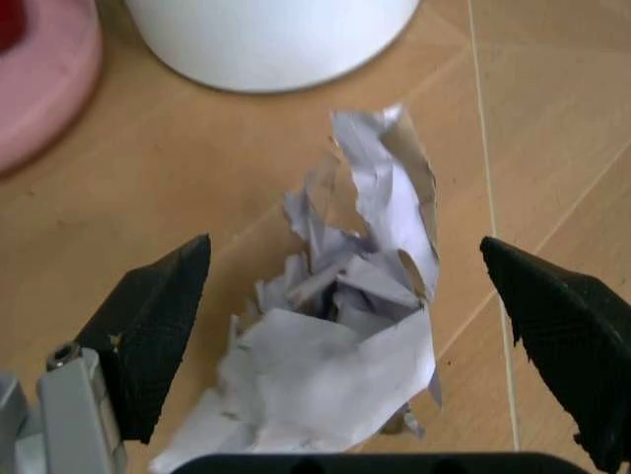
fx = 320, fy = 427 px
the point at (596, 236) camera range: 23.8 centimeters
Euclidean the point at (277, 100)–the point at (136, 300): 24.1 centimeters
nearer item, the point at (247, 246) vs the point at (172, 141): the point at (247, 246)
depth of the point at (136, 300): 8.1 centimeters
3D distance between the point at (145, 244) and the point at (41, 308): 8.0 centimeters
